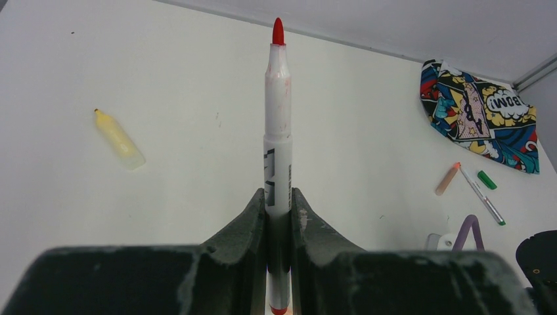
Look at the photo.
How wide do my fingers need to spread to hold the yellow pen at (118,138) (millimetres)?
26
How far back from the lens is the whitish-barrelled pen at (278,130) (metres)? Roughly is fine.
0.09
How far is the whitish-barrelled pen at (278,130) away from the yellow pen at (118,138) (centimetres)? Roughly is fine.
36
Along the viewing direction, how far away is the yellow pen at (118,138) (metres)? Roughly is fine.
0.38
